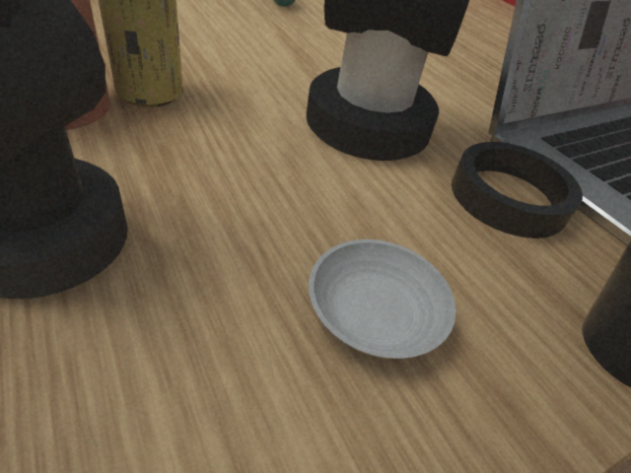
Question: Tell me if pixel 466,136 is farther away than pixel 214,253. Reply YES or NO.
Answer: YES.

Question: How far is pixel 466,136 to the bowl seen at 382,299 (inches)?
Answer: 9.7 inches.

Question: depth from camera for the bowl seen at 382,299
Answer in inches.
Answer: 10.7 inches.

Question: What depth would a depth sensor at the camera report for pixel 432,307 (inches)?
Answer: 10.5 inches.

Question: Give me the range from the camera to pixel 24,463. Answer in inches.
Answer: 7.4 inches.

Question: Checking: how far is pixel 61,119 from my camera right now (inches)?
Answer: 8.4 inches.

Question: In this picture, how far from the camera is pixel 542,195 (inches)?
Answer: 15.2 inches.

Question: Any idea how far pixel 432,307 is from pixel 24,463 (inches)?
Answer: 8.5 inches.

